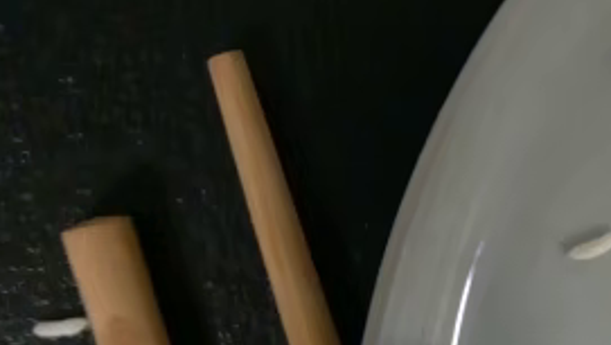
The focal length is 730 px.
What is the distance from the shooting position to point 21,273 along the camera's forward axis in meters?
0.095

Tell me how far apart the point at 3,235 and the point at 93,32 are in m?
0.026

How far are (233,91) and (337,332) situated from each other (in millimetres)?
32

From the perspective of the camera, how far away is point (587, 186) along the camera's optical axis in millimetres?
88

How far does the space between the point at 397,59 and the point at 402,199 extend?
0.056 ft

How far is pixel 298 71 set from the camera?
3.60 inches

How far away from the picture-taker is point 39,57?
9.3cm

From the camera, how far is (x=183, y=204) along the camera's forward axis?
9.3cm

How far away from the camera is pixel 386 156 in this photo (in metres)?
0.091

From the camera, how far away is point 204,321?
9.4 cm

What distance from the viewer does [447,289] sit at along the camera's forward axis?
0.292 feet

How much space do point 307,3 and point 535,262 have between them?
0.042 meters

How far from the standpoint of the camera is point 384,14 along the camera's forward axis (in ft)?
0.297

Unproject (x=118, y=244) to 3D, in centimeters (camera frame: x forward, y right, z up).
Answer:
(9.2, -2.1, -0.9)

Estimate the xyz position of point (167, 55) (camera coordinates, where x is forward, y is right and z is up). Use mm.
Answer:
(92, -15, 13)

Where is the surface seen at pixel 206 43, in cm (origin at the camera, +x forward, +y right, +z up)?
(9.2, -1.1, 1.5)

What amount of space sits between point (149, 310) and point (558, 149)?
0.054 metres
